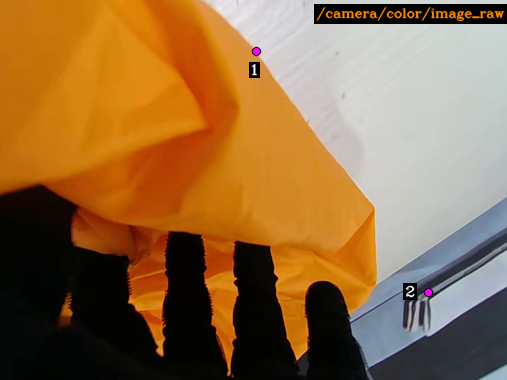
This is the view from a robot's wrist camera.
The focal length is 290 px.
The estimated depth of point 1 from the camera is 13.3 centimetres.
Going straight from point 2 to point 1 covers 41.0 centimetres.
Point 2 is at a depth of 40.8 centimetres.
